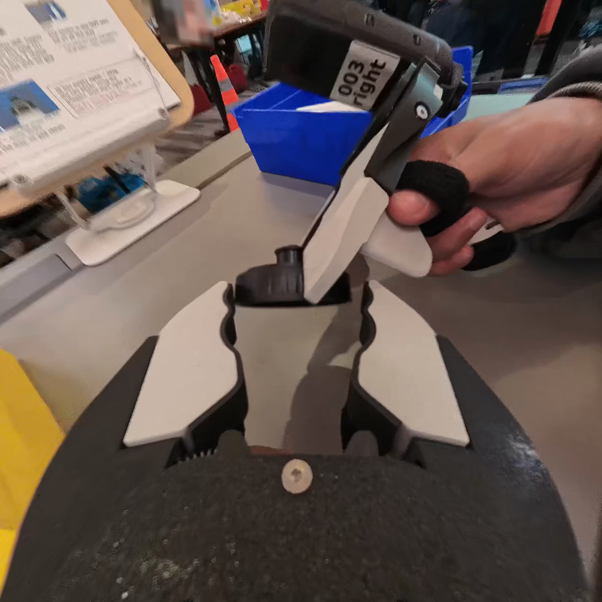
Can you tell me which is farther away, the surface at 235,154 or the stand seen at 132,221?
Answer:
the surface at 235,154
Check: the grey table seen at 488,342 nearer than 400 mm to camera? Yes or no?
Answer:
yes
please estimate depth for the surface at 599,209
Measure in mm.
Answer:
about 150 mm
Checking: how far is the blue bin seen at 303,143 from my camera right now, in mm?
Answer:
about 359 mm
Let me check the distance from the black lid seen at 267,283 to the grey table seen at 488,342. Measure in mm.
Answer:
about 185 mm
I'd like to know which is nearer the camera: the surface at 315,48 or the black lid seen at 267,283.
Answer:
the black lid seen at 267,283
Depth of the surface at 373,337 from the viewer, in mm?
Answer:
about 88 mm
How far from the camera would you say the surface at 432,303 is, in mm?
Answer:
about 228 mm
